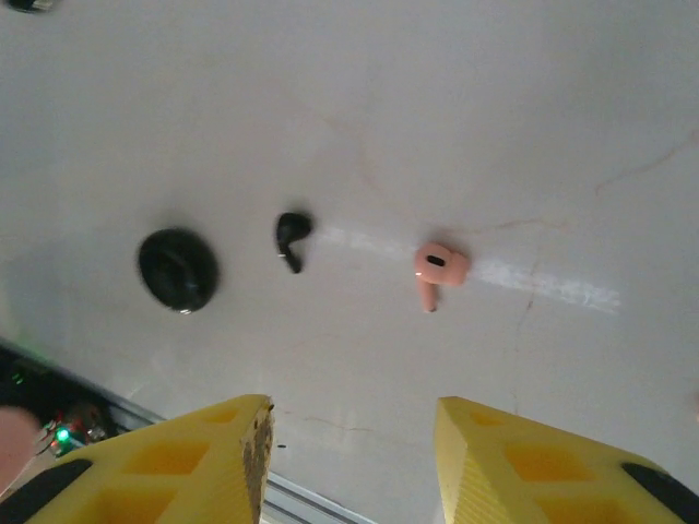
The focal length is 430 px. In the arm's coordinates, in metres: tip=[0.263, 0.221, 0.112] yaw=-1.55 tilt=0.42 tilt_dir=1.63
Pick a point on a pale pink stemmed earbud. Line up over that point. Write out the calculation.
Pale pink stemmed earbud: at (438, 268)
Where the gripper would land: (447, 252)
Error right in the picture ≈ -0.002 m
Error up in the picture ≈ -0.005 m
Picture right, in the arm's axes = (cos(yaw), sin(yaw)) = (cos(-1.55), sin(-1.55)) = (0.021, -1.000)
Picture up, in the arm's axes = (-sin(yaw), cos(yaw)) = (1.000, 0.021)
Move = error right × picture right + error up × picture up = -0.002 × (0.021, -1.000) + (-0.005) × (1.000, 0.021) = (-0.005, 0.002) m
Target = tip + move = (0.263, 0.221) + (-0.005, 0.002) = (0.258, 0.223) m
Length of the move = √((-0.005)² + 0.002²) = 0.005 m
Already lined up (within 0.02 m)? 0.005 < 0.02, so yes
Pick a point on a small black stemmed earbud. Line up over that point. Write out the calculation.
Small black stemmed earbud: at (292, 237)
Where the gripper would land: (447, 252)
Error right in the picture ≈ -0.069 m
Error up in the picture ≈ -0.006 m (measured in the arm's xy plane; from this camera angle, the point appears above the landing spot)
Picture right, in the arm's axes = (cos(yaw), sin(yaw)) = (cos(-1.55), sin(-1.55)) = (0.021, -1.000)
Picture up, in the arm's axes = (-sin(yaw), cos(yaw)) = (1.000, 0.021)
Move = error right × picture right + error up × picture up = -0.069 × (0.021, -1.000) + (-0.006) × (1.000, 0.021) = (-0.007, 0.069) m
Target = tip + move = (0.263, 0.221) + (-0.007, 0.069) = (0.256, 0.290) m
Length of the move = √((-0.007)² + 0.069²) = 0.069 m
Already lined up (within 0.02 m)? 0.069 ≥ 0.02, so no
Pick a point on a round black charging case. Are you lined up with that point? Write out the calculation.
Round black charging case: at (177, 270)
Where the gripper would land: (447, 252)
Error right in the picture ≈ -0.138 m
Error up in the picture ≈ -0.034 m
Picture right, in the arm's axes = (cos(yaw), sin(yaw)) = (cos(-1.55), sin(-1.55)) = (0.021, -1.000)
Picture up, in the arm's axes = (-sin(yaw), cos(yaw)) = (1.000, 0.021)
Move = error right × picture right + error up × picture up = -0.138 × (0.021, -1.000) + (-0.034) × (1.000, 0.021) = (-0.037, 0.137) m
Target = tip + move = (0.263, 0.221) + (-0.037, 0.137) = (0.226, 0.358) m
Length of the move = √((-0.037)² + 0.137²) = 0.142 m
Lined up (within 0.02 m)? 0.142 ≥ 0.02, so no
